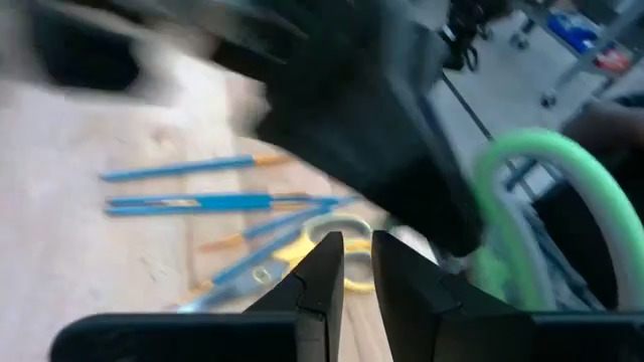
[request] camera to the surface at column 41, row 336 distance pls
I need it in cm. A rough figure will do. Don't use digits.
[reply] nineteen centimetres
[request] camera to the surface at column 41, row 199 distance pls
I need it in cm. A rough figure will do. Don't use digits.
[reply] twenty-four centimetres
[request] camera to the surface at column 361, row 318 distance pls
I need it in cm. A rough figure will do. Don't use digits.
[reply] twenty-six centimetres
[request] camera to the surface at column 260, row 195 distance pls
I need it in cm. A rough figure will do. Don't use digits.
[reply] thirty-one centimetres
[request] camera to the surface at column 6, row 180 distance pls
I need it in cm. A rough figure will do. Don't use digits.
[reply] twenty-four centimetres
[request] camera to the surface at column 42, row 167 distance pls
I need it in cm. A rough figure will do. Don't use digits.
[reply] twenty-six centimetres
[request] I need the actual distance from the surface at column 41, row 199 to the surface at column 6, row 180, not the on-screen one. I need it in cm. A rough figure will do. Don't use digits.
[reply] three centimetres
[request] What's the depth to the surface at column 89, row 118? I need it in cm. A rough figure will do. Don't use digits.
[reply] thirty centimetres
